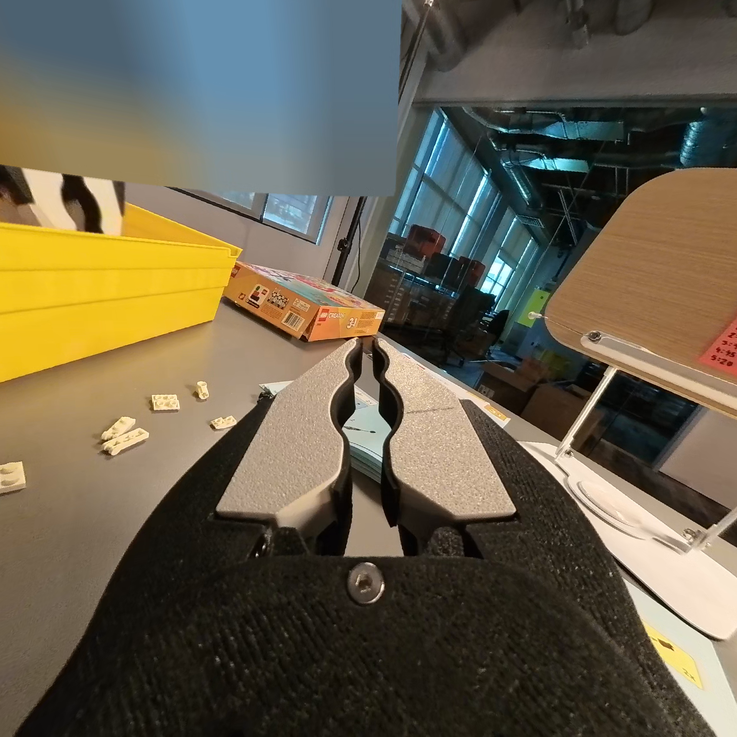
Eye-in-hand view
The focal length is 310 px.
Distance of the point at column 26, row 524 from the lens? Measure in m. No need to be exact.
0.13 metres

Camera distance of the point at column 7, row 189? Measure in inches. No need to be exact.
8 inches

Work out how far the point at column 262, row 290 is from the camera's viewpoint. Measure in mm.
488 millimetres

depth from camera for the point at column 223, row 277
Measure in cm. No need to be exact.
38 centimetres

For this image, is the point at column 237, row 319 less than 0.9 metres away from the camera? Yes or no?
yes

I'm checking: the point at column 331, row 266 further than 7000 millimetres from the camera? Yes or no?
no

